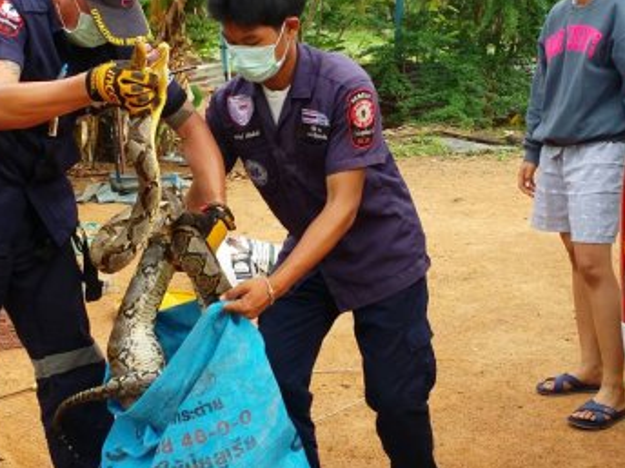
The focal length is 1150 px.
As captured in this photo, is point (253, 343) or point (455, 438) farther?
point (455, 438)

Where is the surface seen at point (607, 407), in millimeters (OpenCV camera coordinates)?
(1107, 651, 4437)

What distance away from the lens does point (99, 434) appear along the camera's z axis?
3.47 m

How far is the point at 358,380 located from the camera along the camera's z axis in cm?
512

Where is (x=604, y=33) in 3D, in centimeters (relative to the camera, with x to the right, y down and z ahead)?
(107, -74, 428)

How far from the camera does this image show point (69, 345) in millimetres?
3378

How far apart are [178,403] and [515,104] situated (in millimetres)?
12132

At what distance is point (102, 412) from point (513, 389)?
6.84ft

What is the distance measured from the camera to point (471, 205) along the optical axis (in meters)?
9.61

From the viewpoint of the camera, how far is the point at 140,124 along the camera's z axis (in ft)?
10.2

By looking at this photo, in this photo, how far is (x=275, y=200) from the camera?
11.4 feet

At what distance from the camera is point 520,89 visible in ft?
48.5

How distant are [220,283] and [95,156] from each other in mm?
9215

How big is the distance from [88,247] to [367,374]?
906mm

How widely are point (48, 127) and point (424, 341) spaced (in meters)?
1.25

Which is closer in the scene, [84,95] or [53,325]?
[84,95]

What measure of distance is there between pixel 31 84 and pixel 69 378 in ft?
3.39

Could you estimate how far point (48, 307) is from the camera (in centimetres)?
331

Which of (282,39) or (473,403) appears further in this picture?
(473,403)

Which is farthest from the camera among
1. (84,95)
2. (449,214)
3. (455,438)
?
(449,214)

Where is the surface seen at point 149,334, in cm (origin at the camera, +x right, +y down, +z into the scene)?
(-46, 28, 325)

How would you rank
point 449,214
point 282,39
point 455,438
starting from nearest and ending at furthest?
point 282,39 → point 455,438 → point 449,214

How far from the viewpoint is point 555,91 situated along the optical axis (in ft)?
14.6
